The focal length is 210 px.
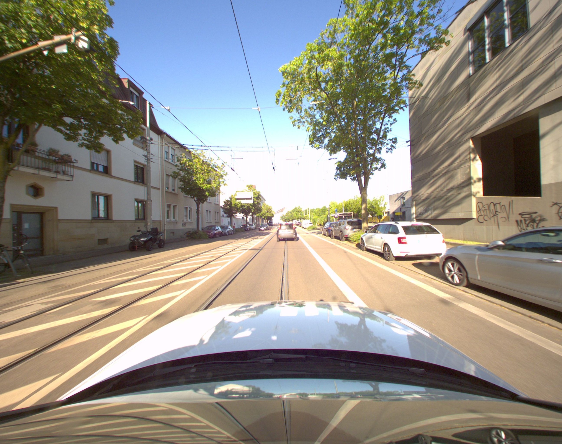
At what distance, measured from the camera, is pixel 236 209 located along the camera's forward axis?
36.0m

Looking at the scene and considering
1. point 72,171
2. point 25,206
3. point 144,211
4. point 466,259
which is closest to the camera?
point 466,259

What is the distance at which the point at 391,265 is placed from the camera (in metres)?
7.12

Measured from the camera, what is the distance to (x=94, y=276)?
21.4 ft

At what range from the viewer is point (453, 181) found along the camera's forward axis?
1142 centimetres

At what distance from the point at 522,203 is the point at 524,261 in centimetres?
740

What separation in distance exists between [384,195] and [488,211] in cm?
5354

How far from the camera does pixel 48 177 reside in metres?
10.3

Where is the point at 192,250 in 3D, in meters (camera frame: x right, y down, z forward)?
(-5.49, 1.75, 12.54)

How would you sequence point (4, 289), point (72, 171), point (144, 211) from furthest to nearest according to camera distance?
point (144, 211)
point (72, 171)
point (4, 289)

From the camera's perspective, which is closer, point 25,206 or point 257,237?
point 25,206

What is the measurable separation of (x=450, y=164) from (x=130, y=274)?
1572cm

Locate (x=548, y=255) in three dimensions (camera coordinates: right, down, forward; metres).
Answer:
(3.94, 0.51, 3.14)

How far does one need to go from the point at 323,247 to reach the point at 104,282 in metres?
9.68

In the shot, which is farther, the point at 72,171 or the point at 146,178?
the point at 146,178

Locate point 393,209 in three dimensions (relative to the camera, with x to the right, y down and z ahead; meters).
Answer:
(24.20, -2.53, 46.90)

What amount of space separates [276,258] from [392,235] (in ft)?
14.9

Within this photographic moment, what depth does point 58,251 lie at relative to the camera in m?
11.2

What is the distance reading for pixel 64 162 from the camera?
11.2 meters

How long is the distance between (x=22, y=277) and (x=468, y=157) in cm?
1874

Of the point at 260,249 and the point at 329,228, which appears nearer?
the point at 260,249

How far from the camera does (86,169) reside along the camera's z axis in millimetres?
12756

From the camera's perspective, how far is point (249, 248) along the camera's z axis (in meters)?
12.8
